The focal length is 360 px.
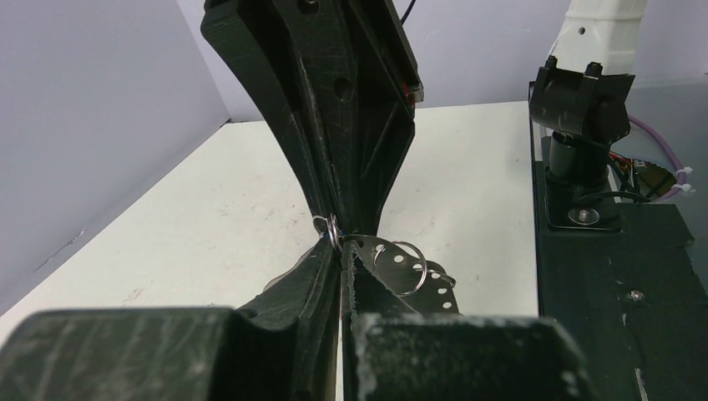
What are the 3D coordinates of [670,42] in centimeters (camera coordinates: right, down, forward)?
(51.7, -26.4, 58.0)

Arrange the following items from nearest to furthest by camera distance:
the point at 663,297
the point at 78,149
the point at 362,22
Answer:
the point at 362,22 < the point at 663,297 < the point at 78,149

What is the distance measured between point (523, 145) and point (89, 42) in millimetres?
774

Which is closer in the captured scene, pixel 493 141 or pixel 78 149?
pixel 493 141

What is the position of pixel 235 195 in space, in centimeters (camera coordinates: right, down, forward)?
(-20.6, -1.7, 63.5)

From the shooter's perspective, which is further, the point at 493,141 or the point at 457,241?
the point at 493,141

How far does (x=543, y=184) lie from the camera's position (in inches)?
18.27

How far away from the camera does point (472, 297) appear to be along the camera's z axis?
14.35 inches

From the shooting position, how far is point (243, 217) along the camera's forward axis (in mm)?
575

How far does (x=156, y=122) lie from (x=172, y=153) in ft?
0.252

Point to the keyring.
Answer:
(429, 288)

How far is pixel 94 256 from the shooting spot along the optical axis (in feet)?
1.920

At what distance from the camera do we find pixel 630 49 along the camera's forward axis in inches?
13.48

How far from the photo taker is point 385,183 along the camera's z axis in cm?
18.7

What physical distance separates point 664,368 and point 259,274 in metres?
0.407

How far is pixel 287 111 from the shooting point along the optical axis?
6.30 inches

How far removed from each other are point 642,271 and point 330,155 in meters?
0.348

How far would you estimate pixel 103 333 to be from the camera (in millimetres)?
32
